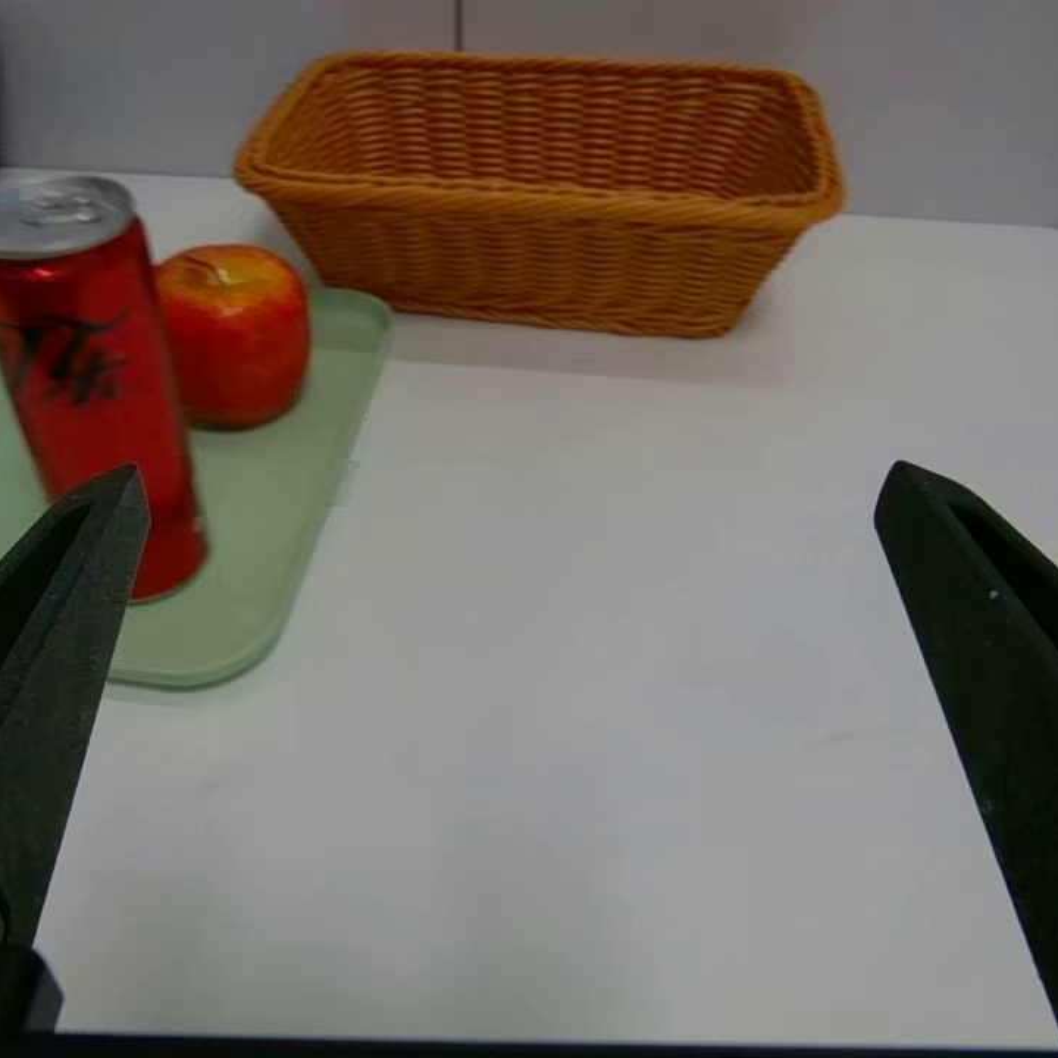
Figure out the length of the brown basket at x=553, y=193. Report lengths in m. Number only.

0.272

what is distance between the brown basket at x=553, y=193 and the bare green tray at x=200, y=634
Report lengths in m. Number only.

0.250

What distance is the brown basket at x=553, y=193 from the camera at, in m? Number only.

0.430

